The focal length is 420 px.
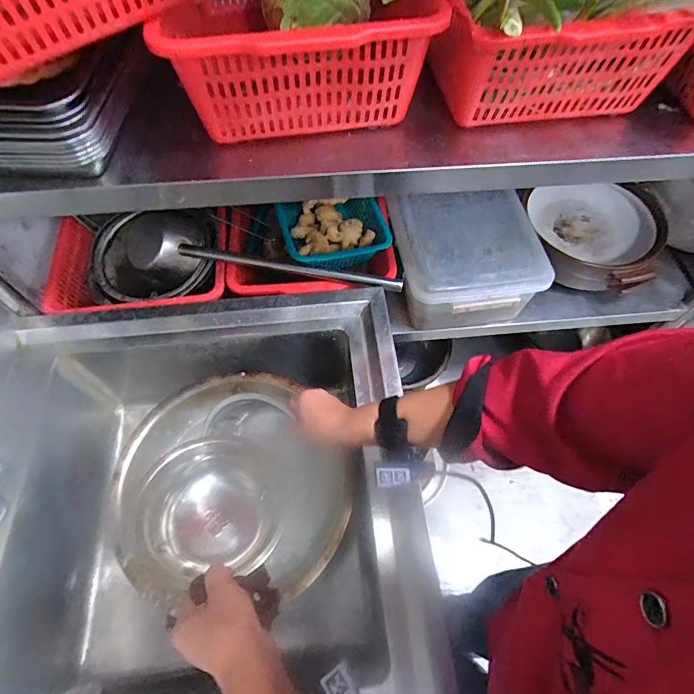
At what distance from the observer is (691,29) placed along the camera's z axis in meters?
0.51

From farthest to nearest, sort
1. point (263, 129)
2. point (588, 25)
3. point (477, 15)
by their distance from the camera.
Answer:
point (477, 15), point (263, 129), point (588, 25)

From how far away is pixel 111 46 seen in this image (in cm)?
57.1

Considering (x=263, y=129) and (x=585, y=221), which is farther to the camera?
(x=585, y=221)

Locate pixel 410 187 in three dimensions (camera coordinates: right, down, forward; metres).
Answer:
(0.094, -0.238, 0.626)

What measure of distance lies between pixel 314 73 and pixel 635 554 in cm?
55.8

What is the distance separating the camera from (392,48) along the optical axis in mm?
486

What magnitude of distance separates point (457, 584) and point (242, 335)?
1.02 metres

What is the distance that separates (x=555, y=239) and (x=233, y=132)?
2.673 feet

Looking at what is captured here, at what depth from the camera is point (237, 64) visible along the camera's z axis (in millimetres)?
474

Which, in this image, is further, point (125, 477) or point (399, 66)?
point (125, 477)

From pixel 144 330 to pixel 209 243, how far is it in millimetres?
240

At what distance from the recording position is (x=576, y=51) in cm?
50.5

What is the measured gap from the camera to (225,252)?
2.826 ft

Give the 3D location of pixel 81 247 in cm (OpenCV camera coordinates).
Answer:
(-59.0, -22.1, 93.2)

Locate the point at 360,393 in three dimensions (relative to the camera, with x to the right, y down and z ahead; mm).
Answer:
(23, 78, 709)

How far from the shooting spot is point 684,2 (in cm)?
43.8

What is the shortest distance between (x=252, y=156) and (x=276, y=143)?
0.129 ft

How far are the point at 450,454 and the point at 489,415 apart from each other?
0.06 meters

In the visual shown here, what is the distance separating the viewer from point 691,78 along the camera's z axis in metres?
0.61

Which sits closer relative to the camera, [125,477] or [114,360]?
[125,477]

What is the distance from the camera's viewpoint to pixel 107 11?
419 mm

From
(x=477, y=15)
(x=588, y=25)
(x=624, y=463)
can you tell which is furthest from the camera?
(x=477, y=15)
